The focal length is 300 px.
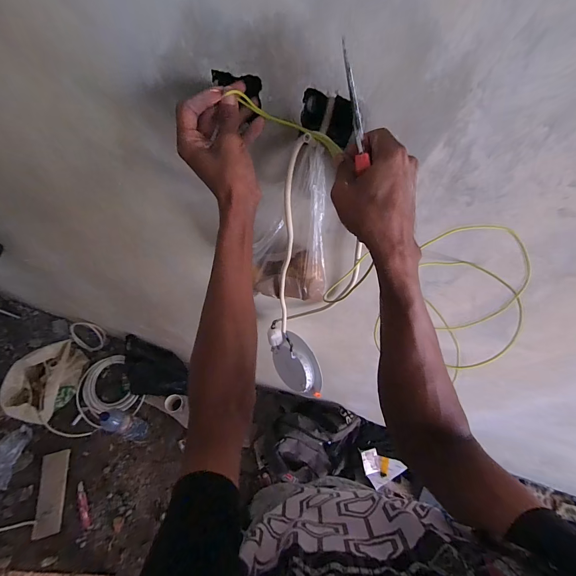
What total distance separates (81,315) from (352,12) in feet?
5.082

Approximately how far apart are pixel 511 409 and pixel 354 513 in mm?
660

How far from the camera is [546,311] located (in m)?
0.450

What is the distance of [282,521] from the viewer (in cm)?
38.6

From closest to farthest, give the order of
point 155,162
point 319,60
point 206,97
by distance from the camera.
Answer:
point 319,60, point 206,97, point 155,162

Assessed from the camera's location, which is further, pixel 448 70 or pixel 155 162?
pixel 155 162

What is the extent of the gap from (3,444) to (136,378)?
51.9 centimetres

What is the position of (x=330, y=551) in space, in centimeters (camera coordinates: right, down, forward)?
(3.7, 23.2, 26.6)

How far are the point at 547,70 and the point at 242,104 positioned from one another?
0.278 m

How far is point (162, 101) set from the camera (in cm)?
37.6

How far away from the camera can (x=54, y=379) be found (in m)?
1.366

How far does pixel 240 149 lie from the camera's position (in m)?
0.317

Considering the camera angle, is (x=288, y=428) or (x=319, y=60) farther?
(x=288, y=428)

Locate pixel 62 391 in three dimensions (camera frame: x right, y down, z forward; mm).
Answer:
(-1000, 460, 1337)

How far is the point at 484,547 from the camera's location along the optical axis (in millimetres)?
236

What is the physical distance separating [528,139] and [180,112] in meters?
0.347

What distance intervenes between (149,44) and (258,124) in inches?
5.48

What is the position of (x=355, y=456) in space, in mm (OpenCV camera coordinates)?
(261, 652, 1166)

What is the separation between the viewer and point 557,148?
0.283m

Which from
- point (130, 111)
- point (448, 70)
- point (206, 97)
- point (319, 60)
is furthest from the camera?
point (130, 111)

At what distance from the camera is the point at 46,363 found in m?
1.362

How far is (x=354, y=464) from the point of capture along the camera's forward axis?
1166 millimetres

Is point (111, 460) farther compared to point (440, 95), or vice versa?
point (111, 460)
